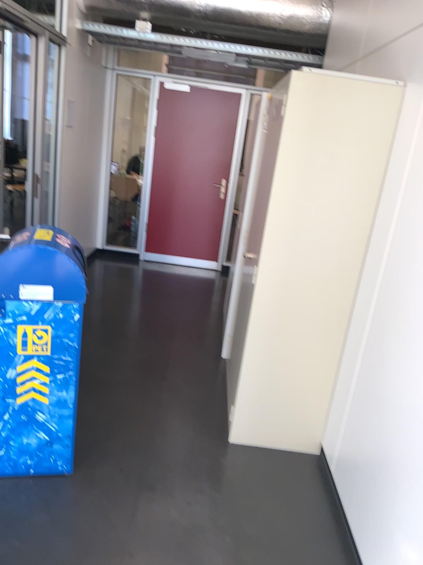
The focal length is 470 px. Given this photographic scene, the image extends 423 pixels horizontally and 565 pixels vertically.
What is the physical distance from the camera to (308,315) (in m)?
2.38

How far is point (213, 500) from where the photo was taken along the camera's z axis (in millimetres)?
2141

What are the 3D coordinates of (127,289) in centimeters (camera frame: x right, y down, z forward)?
(-85, 8, 472)

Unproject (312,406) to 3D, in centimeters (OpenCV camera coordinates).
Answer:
(54, 67, 253)

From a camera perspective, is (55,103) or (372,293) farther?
(55,103)

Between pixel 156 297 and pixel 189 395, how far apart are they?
1.78 m

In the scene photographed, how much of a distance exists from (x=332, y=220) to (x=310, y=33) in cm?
248

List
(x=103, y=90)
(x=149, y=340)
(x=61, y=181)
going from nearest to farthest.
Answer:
(x=149, y=340)
(x=61, y=181)
(x=103, y=90)

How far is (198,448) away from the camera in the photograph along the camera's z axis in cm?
249

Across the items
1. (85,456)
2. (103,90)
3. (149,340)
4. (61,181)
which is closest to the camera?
(85,456)

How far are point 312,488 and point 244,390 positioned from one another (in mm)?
574

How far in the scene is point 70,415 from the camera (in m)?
2.10

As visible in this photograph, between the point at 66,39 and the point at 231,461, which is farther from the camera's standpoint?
the point at 66,39

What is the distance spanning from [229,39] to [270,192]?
8.27 ft

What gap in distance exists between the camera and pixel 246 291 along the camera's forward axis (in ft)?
8.30

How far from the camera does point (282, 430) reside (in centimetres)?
258

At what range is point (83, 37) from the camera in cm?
418

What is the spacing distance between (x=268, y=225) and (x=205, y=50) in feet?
8.54

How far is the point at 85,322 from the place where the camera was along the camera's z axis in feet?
12.5

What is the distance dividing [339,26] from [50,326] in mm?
2896

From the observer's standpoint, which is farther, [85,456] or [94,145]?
[94,145]

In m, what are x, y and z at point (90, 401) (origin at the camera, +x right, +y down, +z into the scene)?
(-0.72, 0.71, 2.76)

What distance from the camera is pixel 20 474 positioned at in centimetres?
213
